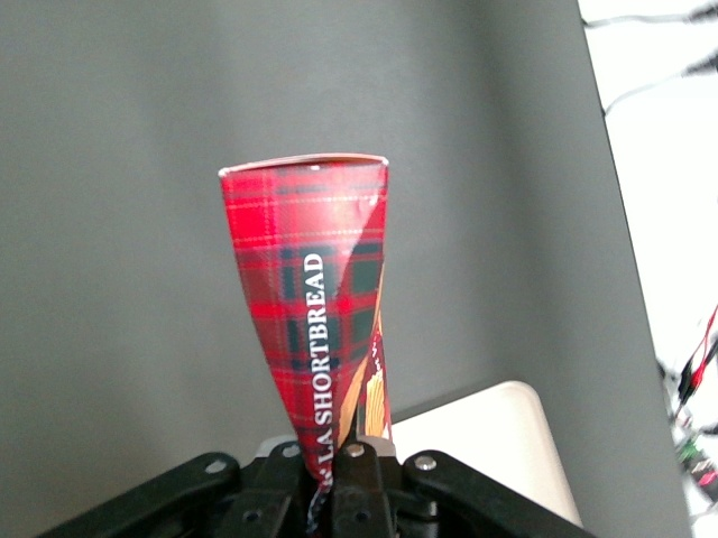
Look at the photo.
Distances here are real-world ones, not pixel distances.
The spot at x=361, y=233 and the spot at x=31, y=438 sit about 22.8 inches from each other.
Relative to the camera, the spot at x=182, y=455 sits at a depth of 19.9 inches.
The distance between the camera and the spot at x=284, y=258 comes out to 4.0 inches.
